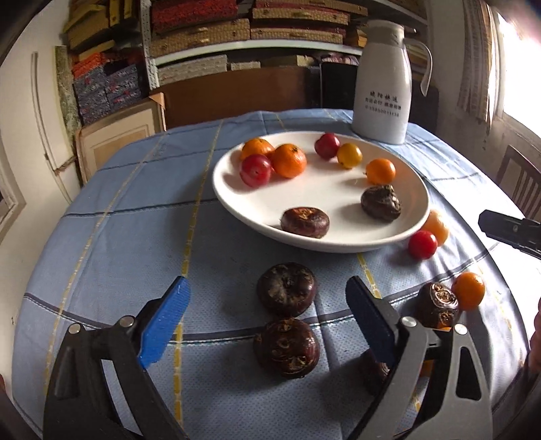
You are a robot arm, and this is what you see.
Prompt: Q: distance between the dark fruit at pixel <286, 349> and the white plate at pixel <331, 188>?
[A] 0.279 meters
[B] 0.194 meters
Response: [B]

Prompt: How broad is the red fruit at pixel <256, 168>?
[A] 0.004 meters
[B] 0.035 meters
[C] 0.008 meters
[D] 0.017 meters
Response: [B]

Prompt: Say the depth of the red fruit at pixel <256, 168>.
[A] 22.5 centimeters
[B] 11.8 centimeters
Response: [A]

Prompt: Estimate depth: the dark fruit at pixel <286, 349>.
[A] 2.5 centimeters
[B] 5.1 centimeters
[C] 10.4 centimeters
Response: [C]

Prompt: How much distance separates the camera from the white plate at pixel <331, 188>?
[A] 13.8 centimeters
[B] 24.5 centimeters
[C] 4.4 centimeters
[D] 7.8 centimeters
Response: [B]

